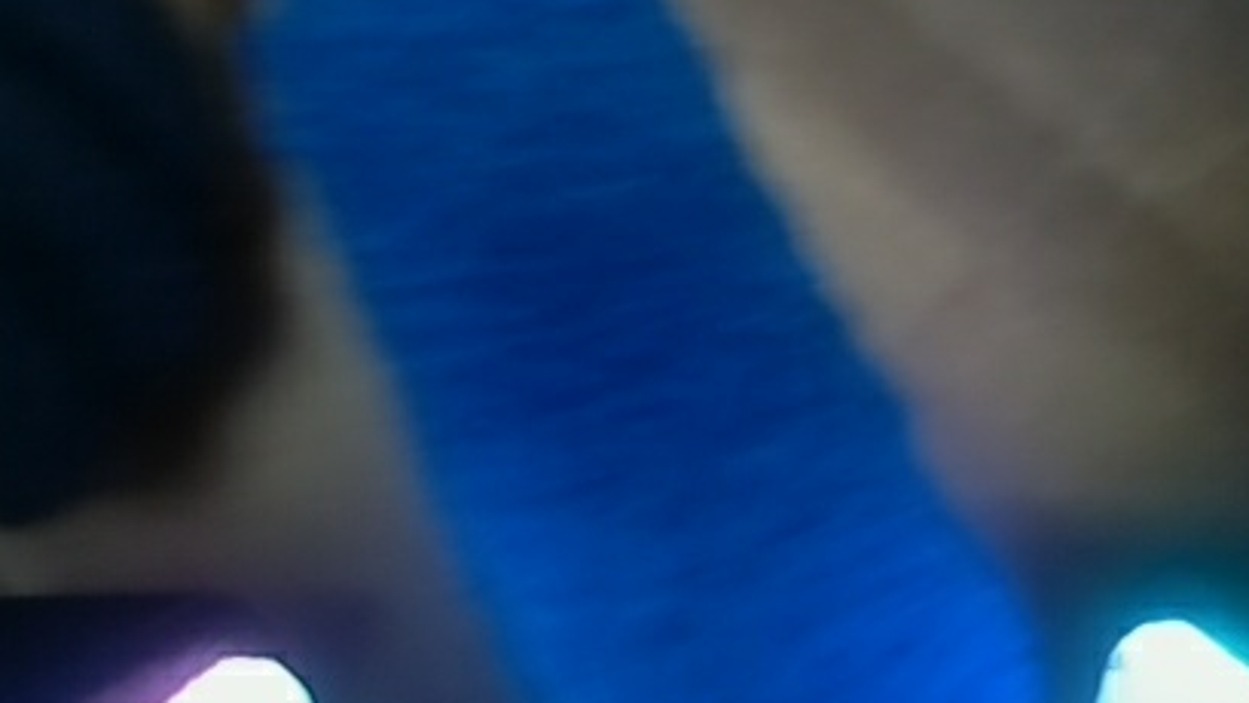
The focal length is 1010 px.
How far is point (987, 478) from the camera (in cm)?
8.9
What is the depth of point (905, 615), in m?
0.088
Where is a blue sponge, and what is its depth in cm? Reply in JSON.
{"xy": [758, 643], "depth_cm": 8.8}
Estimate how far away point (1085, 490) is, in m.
0.089
